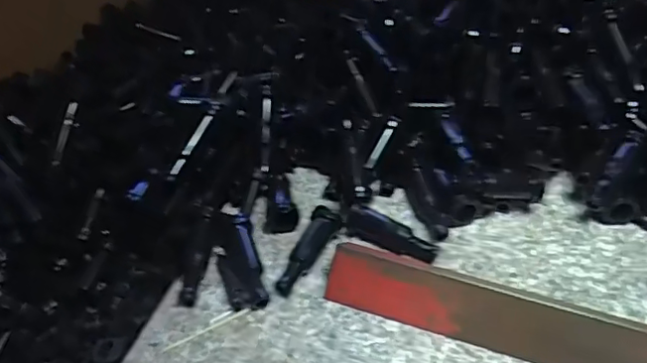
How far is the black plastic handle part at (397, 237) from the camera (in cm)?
39.6
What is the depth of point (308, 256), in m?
0.39
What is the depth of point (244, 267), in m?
0.38
